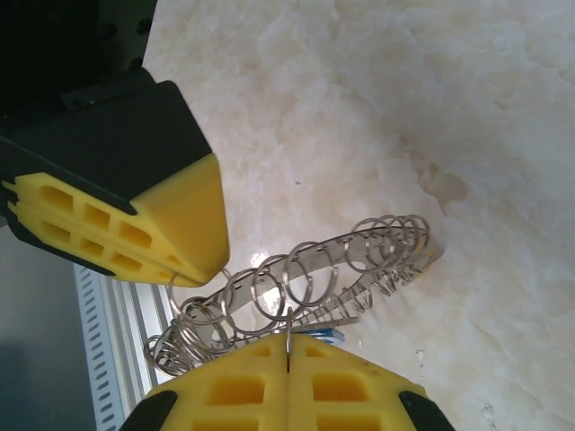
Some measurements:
The spot at (137, 191) is at a depth of ninety-six millimetres.
The camera sees the spot at (489, 285) at a depth of two hundred forty-five millimetres.
The depth of the spot at (464, 49) is two hundred ninety-eight millimetres.
The distance between the lens and the spot at (459, 244) is two hundred sixty millimetres.
The camera is separated from the spot at (43, 57) by one hundred millimetres.
The camera is separated from the spot at (447, 122) by two hundred eighty-seven millimetres.
The spot at (277, 52) lies at roughly three hundred ninety-one millimetres from the camera.
